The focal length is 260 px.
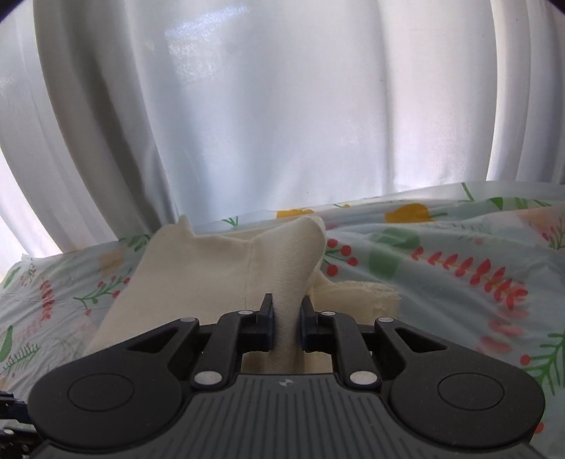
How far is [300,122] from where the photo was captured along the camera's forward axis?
31.9cm

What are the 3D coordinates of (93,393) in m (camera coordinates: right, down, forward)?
(-0.045, 0.036, 0.041)

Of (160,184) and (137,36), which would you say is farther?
(160,184)

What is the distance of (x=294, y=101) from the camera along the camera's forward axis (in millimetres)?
299

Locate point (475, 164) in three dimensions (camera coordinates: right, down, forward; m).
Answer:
(0.295, -0.117, 0.320)

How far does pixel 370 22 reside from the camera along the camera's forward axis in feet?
0.72

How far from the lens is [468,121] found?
280 millimetres

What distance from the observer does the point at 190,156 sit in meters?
0.34

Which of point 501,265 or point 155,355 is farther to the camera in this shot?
point 501,265

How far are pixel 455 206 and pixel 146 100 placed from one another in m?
0.44

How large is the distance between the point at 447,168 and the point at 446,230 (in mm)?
147

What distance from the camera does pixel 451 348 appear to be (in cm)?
6.1

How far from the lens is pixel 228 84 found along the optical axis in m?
0.28

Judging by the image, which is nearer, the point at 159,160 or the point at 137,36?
the point at 137,36

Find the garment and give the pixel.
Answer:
[226,272]

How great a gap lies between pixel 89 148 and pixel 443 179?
54.3 centimetres

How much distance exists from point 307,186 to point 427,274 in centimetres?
22.6

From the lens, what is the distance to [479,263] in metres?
0.20
